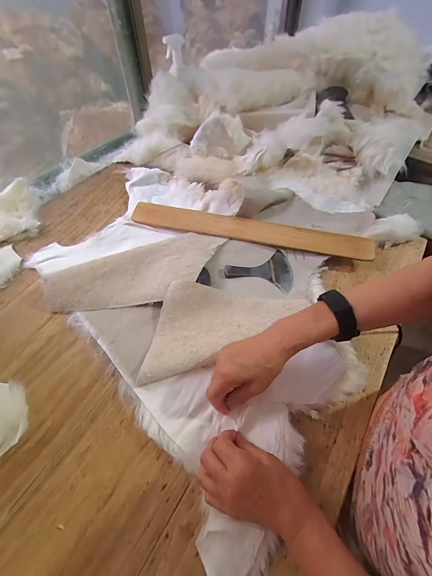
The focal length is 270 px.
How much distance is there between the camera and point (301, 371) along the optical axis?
0.416 metres

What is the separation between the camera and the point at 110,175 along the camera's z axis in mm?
746

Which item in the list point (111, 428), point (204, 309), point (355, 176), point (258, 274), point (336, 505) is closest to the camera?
point (336, 505)

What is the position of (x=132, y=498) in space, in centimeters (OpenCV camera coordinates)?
(-10.2, 25.7, 33.4)

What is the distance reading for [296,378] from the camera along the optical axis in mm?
409

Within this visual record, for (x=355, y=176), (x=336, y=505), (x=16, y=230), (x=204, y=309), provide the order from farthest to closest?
1. (x=355, y=176)
2. (x=16, y=230)
3. (x=204, y=309)
4. (x=336, y=505)

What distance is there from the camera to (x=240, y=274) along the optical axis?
1.726ft

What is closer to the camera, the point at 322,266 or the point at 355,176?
the point at 322,266

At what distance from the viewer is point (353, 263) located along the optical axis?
21.97 inches

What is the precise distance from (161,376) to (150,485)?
0.131 m

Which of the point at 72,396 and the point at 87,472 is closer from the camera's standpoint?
the point at 87,472

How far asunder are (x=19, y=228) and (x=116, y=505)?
0.556m

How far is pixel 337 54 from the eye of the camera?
0.706 meters

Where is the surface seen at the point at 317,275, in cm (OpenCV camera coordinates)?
(19.8, -2.5, 53.5)

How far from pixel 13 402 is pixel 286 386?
38.2cm

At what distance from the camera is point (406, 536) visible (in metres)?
0.215

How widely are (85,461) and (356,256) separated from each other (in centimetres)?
55.9

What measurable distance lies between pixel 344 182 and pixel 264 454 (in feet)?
2.055

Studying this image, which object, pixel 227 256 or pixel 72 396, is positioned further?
pixel 227 256

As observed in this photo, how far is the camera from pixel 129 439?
36.9 centimetres

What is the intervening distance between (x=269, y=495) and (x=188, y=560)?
122 mm

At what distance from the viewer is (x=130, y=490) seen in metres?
0.339

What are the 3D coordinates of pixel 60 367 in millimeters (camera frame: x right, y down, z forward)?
(-245, 125, 431)
